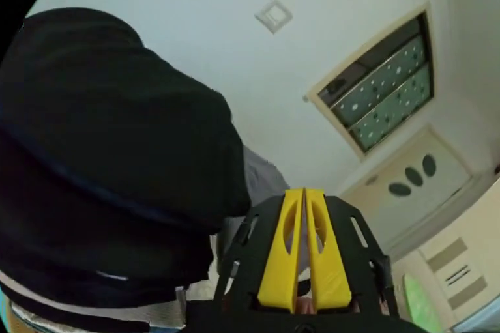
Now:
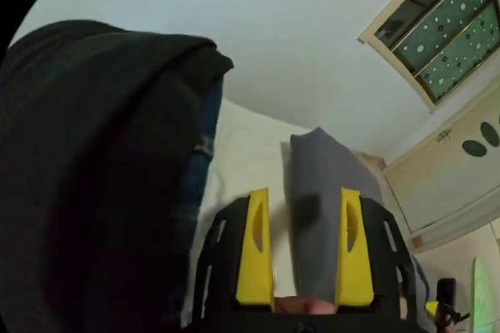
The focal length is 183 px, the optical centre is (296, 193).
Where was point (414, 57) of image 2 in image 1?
[349, 114]
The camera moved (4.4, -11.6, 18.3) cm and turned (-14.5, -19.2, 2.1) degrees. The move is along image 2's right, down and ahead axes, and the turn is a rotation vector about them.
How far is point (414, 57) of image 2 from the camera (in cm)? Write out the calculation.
Same point in image 1: (349, 114)
Lens distortion: too large to triangulate
Depth by eye ≈ 131.3 cm
